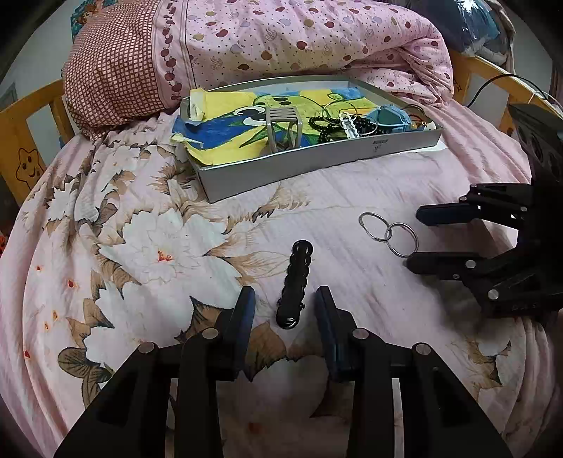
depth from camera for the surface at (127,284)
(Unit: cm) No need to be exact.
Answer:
11 centimeters, roughly.
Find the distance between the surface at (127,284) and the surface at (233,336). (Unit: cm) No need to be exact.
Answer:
Close to 8 centimeters.
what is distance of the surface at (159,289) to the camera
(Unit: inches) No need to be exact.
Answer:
Maybe 5 inches.
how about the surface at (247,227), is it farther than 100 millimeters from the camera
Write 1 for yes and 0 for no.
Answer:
1
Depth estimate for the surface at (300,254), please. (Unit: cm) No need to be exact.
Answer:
Roughly 14 centimeters from the viewpoint.
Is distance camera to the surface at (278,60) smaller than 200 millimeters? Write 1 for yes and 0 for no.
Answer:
0
